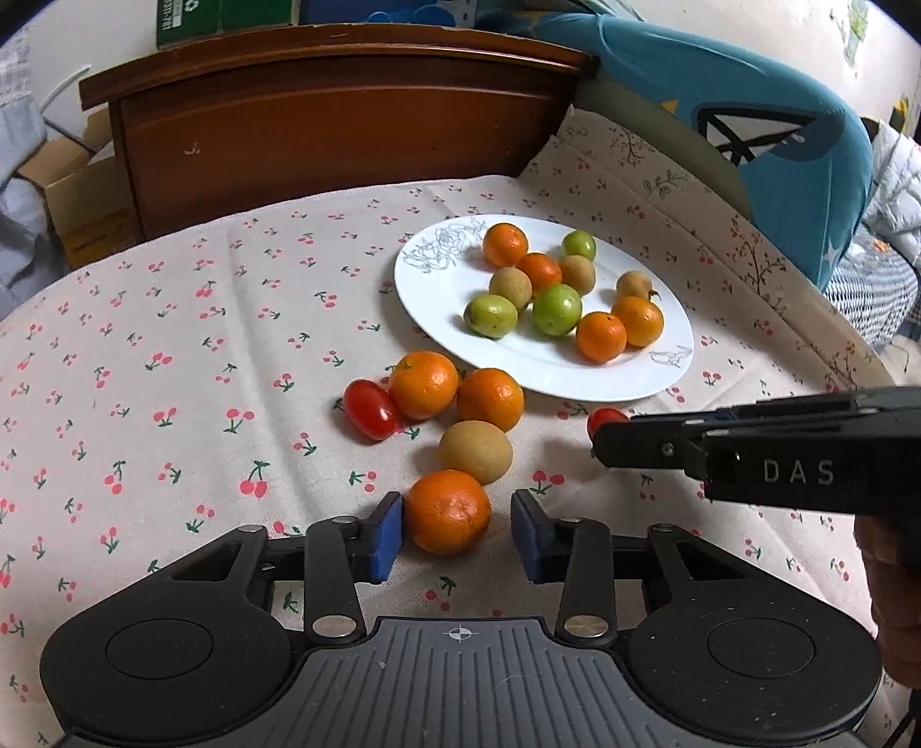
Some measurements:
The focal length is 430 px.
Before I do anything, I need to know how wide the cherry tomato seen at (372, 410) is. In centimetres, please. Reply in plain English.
A grasp on the cherry tomato seen at (372, 410) requires a jaw opening of about 3.0 centimetres.
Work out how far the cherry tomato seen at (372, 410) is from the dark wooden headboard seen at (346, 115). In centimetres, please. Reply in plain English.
A string stretched from the cherry tomato seen at (372, 410) to the dark wooden headboard seen at (346, 115) would measure 29.4 centimetres.
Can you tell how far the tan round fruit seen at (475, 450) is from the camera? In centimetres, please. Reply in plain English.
Relative to the camera, the tan round fruit seen at (475, 450) sits at a depth of 17.3 centimetres.
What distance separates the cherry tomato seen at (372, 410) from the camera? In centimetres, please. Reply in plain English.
The distance from the camera to the cherry tomato seen at (372, 410) is 18.7 centimetres.
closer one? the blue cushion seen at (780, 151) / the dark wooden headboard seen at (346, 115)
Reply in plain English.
Comparing how far the blue cushion seen at (780, 151) and the dark wooden headboard seen at (346, 115) are from the camera, the nearer is the blue cushion.
